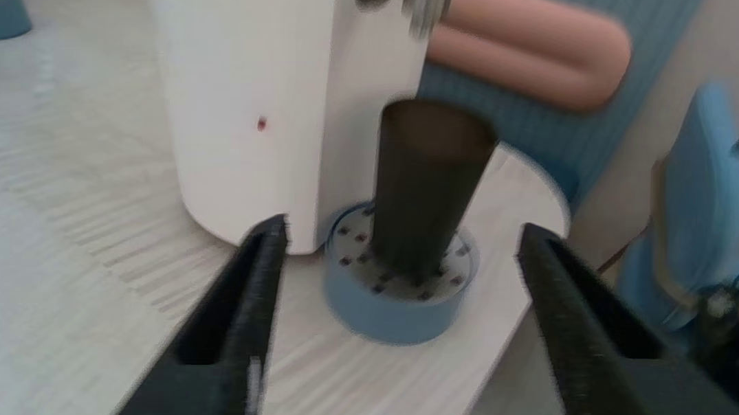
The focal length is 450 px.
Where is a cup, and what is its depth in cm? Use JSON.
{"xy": [427, 186], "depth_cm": 27.8}
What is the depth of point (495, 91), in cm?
122.7
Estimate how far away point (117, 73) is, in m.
0.615
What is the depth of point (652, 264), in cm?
80.6
